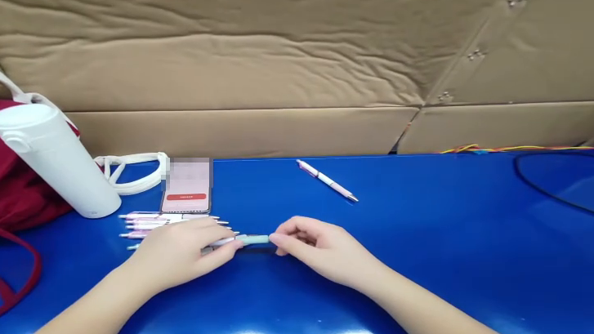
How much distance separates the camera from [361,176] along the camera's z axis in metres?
0.515

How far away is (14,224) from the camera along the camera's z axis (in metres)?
0.242

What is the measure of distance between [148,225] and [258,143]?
0.273m

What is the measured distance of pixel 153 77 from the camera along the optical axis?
35.5 cm

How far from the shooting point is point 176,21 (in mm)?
317

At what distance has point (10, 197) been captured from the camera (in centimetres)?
23.3

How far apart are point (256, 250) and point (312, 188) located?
0.169 m

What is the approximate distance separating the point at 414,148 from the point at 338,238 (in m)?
0.409

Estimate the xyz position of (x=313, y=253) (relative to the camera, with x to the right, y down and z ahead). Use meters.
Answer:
(0.015, 0.116, 0.268)

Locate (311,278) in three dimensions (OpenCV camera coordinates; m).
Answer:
(0.016, 0.175, 0.312)

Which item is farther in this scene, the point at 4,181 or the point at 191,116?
the point at 191,116

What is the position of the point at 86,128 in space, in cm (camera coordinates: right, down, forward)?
(-36.7, -9.5, 38.1)

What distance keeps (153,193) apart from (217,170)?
0.411ft

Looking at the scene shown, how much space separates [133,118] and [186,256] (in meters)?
0.326

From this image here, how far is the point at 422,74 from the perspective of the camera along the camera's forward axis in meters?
0.477

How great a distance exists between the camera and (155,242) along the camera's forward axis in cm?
22.7

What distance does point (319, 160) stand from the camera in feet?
1.755

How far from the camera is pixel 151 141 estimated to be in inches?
16.73

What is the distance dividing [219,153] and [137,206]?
7.85 inches
